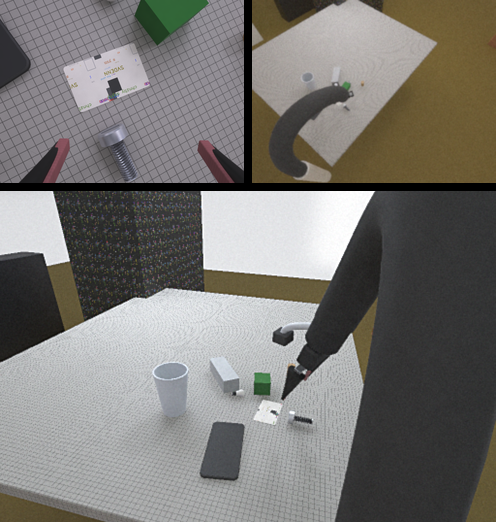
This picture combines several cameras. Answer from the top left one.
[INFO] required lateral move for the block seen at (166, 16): Right
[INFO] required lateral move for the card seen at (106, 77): Left
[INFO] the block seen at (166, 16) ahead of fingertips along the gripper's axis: 8.7 cm
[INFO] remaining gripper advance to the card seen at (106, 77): 9.8 cm
